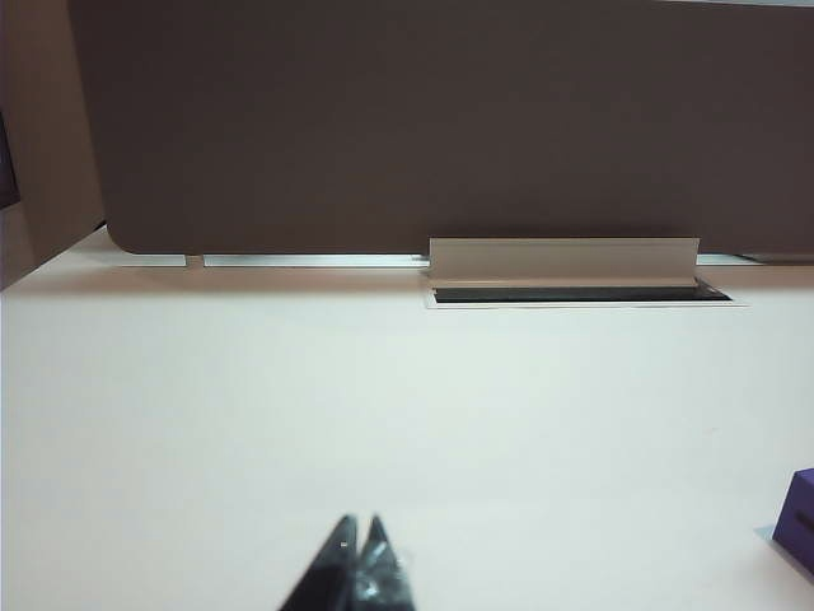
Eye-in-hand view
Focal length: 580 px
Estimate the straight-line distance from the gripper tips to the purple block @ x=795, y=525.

About 341 mm.

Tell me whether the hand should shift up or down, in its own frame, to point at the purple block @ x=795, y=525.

Down.

